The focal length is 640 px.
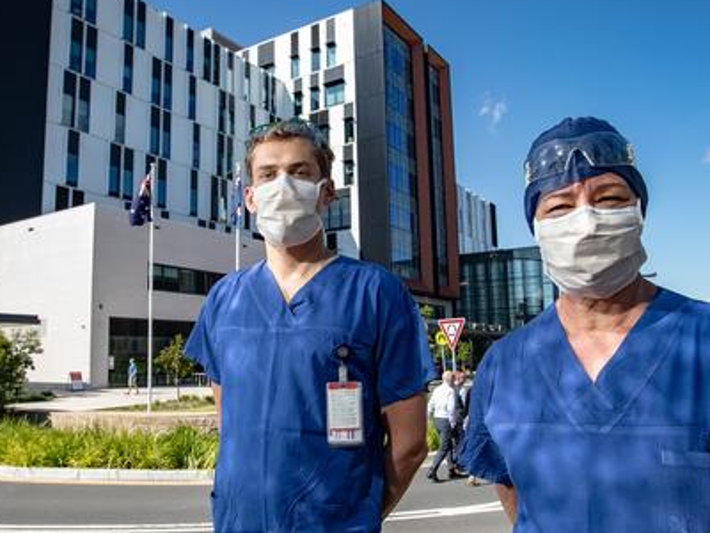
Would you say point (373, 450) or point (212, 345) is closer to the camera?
point (373, 450)

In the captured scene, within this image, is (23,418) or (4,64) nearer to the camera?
(23,418)

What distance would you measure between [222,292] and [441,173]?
2453 inches

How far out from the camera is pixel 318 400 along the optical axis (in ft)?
6.75

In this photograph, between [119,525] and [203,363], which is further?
[119,525]

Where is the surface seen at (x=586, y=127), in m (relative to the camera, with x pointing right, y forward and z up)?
(0.63, 1.73, 0.38)

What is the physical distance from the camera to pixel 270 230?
2.46 m

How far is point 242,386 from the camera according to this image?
213 centimetres

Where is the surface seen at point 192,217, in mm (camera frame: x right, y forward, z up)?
(-12368, 48679, 3715)

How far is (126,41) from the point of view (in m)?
46.3

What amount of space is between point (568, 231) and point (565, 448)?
58cm

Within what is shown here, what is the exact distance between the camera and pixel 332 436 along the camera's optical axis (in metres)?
2.03

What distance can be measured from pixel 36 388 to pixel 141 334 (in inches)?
233

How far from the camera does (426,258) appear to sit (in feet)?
193

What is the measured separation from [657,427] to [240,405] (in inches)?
50.5

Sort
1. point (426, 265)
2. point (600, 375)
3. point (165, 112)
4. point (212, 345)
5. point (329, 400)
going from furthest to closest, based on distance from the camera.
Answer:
point (426, 265), point (165, 112), point (212, 345), point (329, 400), point (600, 375)

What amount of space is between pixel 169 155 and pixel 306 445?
49147 mm

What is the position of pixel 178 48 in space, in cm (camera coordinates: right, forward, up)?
(-1388, 5031, 1710)

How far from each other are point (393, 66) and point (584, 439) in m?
59.3

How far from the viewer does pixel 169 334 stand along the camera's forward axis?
123 ft

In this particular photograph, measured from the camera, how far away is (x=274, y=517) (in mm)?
1999

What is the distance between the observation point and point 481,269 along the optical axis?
72.0 meters

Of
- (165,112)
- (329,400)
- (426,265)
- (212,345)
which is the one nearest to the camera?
(329,400)
